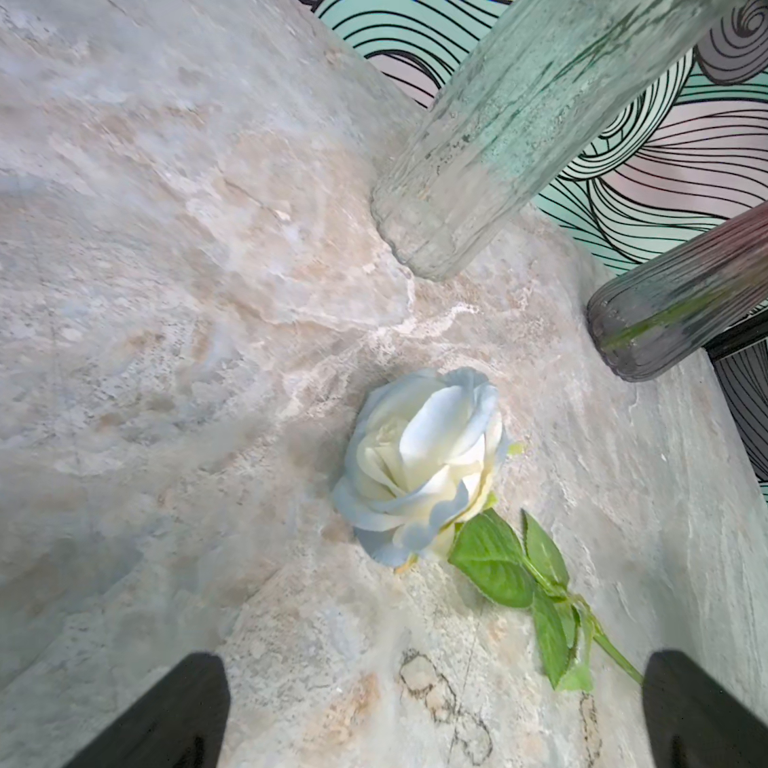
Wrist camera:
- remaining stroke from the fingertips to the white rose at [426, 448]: 9 cm.
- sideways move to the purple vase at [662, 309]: Right by 21 cm.
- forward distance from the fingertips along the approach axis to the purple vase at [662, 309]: 36 cm.
